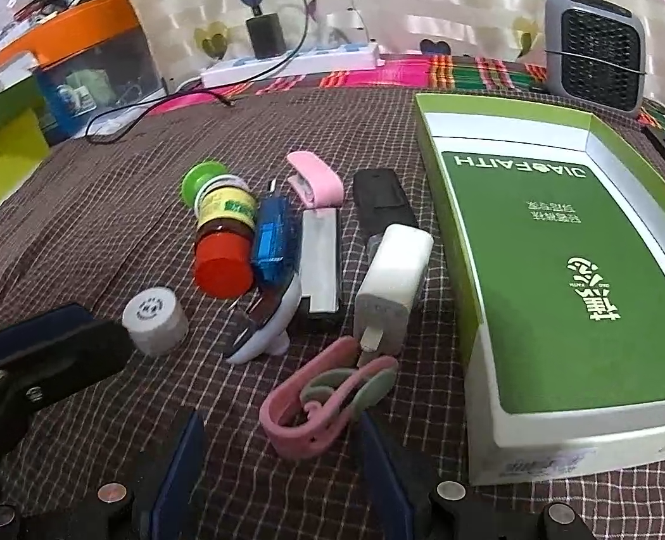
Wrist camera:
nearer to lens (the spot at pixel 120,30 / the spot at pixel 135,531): spot at pixel 135,531
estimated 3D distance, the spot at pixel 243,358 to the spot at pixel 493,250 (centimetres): 12.7
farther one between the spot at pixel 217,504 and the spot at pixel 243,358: spot at pixel 243,358
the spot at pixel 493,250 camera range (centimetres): 17.9
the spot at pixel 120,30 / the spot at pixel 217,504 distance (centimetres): 66.3
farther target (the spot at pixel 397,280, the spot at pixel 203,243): spot at pixel 203,243
